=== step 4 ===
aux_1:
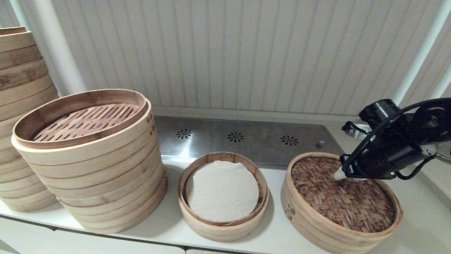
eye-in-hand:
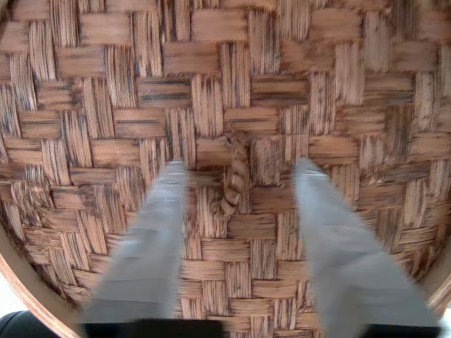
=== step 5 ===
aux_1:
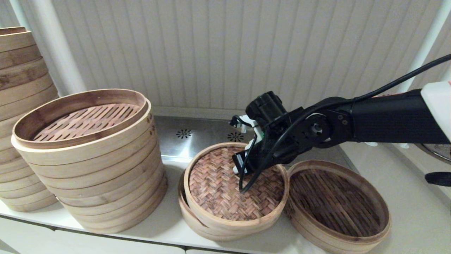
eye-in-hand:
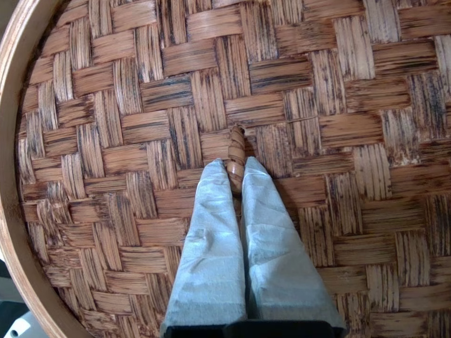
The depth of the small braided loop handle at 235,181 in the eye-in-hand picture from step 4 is 0.157 meters.
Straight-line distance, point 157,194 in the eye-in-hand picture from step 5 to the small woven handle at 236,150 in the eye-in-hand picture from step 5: 0.047 meters.
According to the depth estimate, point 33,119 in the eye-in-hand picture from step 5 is 0.163 meters from the camera.
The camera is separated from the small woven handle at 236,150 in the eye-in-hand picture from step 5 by 0.130 meters.
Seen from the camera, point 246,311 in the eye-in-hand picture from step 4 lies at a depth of 0.179 meters.
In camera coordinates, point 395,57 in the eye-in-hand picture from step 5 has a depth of 0.121 meters.
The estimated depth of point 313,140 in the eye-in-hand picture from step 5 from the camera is 0.132 meters.
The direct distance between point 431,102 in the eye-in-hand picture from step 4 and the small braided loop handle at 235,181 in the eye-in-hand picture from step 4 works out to 0.103 meters.
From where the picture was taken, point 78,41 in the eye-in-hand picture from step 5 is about 0.155 meters away.
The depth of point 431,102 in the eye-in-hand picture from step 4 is 0.150 meters.
